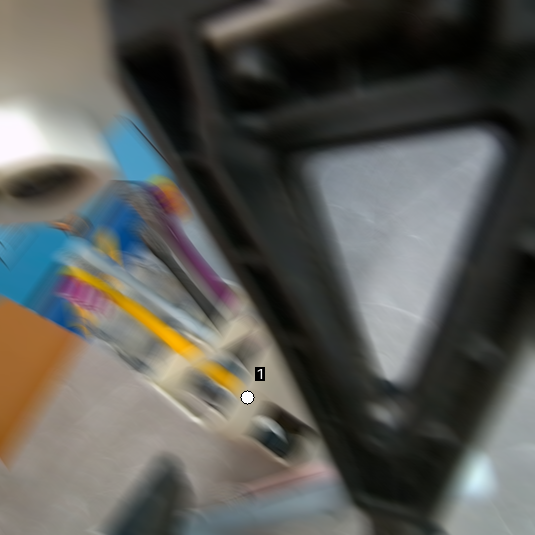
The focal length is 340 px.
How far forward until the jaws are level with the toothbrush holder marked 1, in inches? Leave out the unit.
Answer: 3.1
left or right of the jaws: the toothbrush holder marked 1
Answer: left
